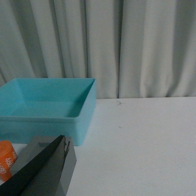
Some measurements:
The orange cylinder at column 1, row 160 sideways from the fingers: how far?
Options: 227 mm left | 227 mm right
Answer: 227 mm left
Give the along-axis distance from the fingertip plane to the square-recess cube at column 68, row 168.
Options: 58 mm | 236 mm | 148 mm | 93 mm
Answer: 148 mm
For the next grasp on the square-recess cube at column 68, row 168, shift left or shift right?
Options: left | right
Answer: left
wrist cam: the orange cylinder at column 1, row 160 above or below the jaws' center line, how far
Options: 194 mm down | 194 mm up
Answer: 194 mm down
